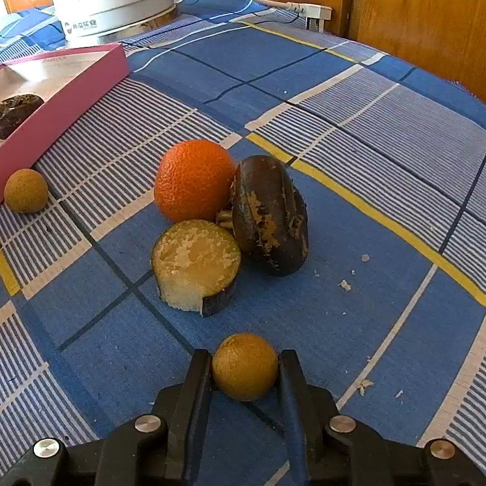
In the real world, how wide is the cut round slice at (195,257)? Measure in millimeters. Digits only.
32
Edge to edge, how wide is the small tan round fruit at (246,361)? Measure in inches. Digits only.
0.9
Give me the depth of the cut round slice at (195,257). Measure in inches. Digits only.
4.8
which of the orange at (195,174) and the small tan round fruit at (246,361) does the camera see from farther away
orange
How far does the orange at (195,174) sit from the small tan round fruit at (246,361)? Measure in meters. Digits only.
0.077
